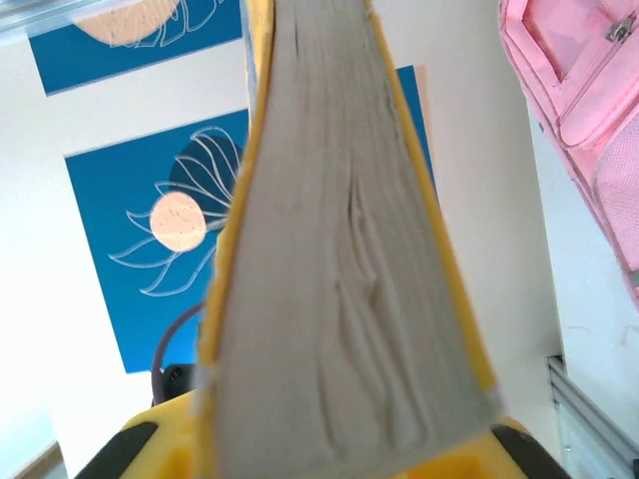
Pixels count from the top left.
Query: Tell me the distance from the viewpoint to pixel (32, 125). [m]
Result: About 0.692 m from the camera.
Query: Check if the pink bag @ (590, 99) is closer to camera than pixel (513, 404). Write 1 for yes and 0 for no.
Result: 1
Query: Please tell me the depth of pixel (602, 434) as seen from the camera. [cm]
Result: It's about 49.2 cm away.
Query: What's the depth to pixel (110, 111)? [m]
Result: The depth is 0.663 m.
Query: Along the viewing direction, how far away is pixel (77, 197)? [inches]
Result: About 27.5 in from the camera.
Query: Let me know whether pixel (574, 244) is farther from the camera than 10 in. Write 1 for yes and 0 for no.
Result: 1
